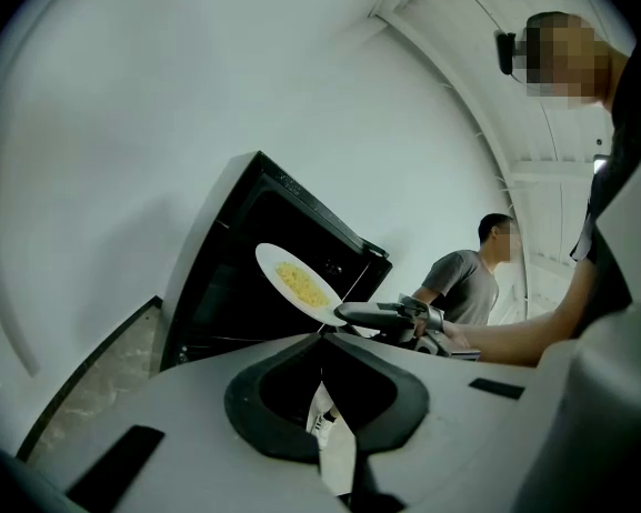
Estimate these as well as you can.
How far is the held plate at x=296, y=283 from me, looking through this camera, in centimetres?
21.0cm
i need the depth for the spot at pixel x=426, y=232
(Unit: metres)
1.202m
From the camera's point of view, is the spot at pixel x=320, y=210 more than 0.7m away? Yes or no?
no
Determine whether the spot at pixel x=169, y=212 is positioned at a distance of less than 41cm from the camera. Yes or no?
no
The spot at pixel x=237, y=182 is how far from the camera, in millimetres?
193mm
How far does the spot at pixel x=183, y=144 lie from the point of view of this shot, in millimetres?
489mm
